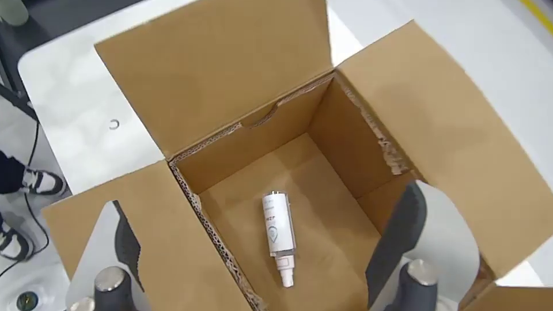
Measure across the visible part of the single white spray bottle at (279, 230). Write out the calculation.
Physical span ≈ 13.6 cm
Edge pixels: (274, 190), (288, 287)
Span in the image = sqrt((288 - 274)^2 + (287 - 190)^2) = 98 px
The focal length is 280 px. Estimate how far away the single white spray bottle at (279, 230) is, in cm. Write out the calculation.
Distance from the camera = focal length * physical span / span in the image = 280 * 13.6 / 98 = 38.9 cm
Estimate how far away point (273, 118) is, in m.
0.359
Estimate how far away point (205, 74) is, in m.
0.271
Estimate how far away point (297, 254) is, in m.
0.431
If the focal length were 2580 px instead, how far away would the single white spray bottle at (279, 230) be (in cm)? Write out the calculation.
Distance from the camera = focal length * physical span / span in the image = 2580 * 13.6 / 98 = 358.0 cm
